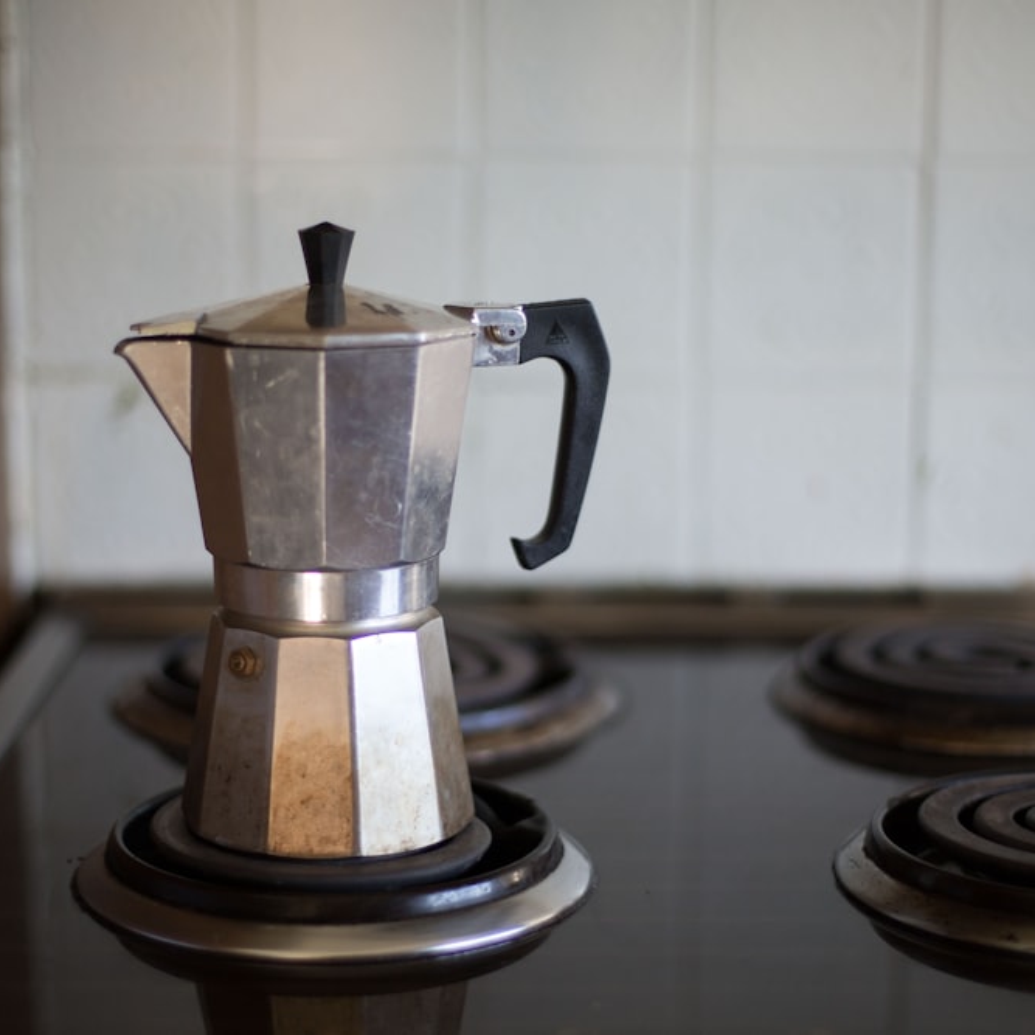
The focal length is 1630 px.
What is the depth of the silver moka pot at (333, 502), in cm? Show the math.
Edge pixels: (329, 222), (329, 861)
True size ≈ 24.0 cm
Size in pixels = 861 − 222 = 639 px
Depth = focal length × true size ÷ size in pixels = 1630 × 24.0 ÷ 639 = 61.2 cm
